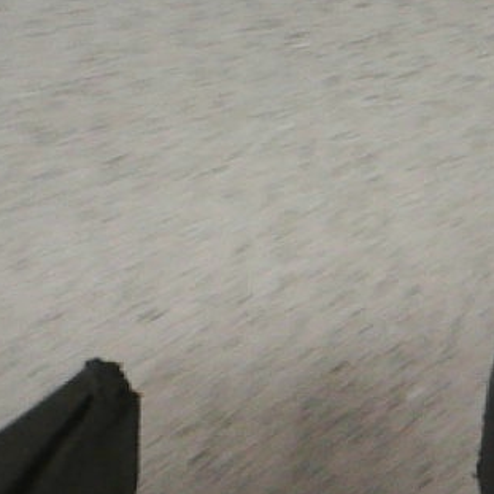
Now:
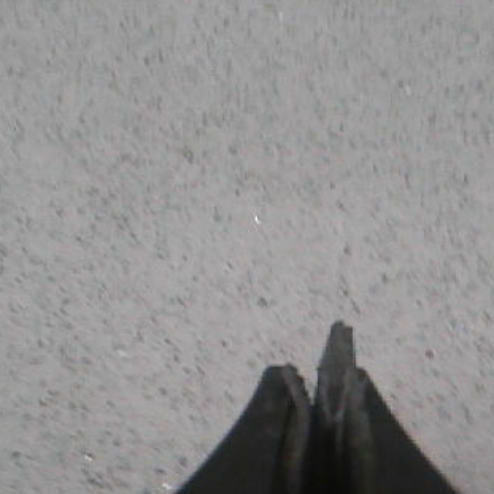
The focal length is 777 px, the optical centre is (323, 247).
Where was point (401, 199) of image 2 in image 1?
[297, 186]
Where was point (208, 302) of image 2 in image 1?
[74, 329]
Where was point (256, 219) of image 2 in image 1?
[127, 220]
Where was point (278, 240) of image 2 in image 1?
[155, 245]
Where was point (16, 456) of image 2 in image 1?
out of view
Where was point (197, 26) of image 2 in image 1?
out of view
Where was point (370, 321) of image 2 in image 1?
[267, 341]
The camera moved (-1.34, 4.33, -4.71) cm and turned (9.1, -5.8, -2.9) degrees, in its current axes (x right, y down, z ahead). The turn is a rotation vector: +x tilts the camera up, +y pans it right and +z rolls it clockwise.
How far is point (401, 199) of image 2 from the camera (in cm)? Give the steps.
Same point in image 1: (297, 186)
Lens distortion: small
Corrected for the turn = (297, 186) rotated by (-9.1, 5.8, 2.9) degrees = (376, 310)
Shift in y = 310 - 199 = 111 px
Pixels from centre = 310 - 247 = 63 px
Depth = (focal length · move down - pixels from centre · move ahead) / shift = (777 · 4.33 - 63 · (-4.71)) / 111 = (3364.41 - (-296.73)) / 111 = 3661.14 / 111 = 33.0 cm
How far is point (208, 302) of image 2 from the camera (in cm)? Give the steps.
Same point in image 1: (74, 329)
Lens distortion: small
Corrected for the turn = (74, 329) rotated by (-9.1, 5.8, 2.9) degrees = (146, 442)
Shift in y = 442 - 302 = 140 px
Pixels from centre = 442 - 247 = 195 px
Depth = (focal length · move down - pixels from centre · move ahead) / shift = (777 · 4.33 - 195 · (-4.71)) / 140 = (3364.41 - (-918.45)) / 140 = 4282.86 / 140 = 30.6 cm
